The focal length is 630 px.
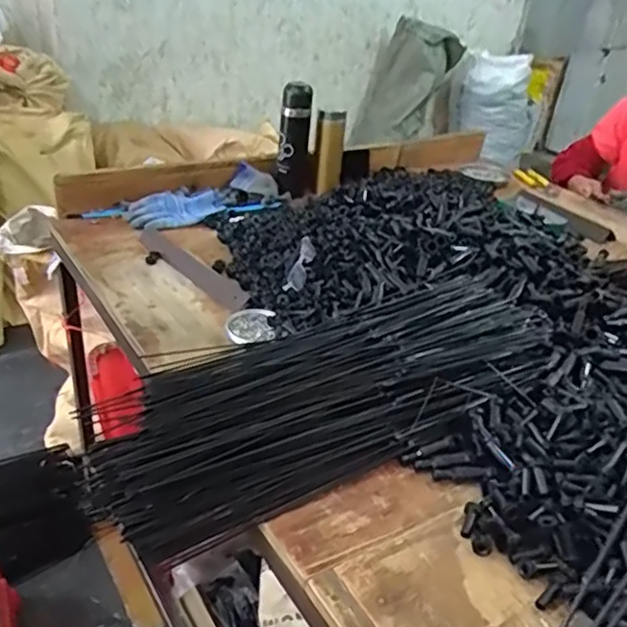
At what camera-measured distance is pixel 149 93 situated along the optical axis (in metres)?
2.557

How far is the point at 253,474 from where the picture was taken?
636mm

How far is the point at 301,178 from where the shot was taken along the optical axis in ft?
4.449

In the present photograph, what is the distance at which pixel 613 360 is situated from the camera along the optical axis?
86.2 cm

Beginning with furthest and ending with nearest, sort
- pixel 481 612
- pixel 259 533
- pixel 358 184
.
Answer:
pixel 358 184 > pixel 259 533 > pixel 481 612

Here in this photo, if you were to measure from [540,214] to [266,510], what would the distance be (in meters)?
0.897

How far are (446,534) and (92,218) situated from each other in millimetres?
860

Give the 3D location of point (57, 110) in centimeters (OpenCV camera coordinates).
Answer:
(-86.0, -67.8, 208.9)

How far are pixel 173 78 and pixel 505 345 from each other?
7.177 feet

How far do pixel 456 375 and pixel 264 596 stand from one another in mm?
522

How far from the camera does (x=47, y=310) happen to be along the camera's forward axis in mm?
1414

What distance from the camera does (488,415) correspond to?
2.396 feet

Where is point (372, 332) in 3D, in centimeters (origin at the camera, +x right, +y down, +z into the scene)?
(7.3, 2.5, 80.5)

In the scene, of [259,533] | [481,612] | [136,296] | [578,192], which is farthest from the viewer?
[578,192]

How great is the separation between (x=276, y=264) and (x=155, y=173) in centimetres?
38.6

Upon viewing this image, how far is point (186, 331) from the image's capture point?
92.7 cm

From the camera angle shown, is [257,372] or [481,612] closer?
[481,612]

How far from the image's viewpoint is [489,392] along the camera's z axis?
765 millimetres

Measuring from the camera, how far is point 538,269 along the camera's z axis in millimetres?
1051

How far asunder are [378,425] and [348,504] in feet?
0.323

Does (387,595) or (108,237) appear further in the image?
(108,237)

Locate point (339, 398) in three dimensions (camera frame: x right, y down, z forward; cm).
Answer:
(2.9, 9.7, 71.5)

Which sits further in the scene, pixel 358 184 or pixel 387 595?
pixel 358 184
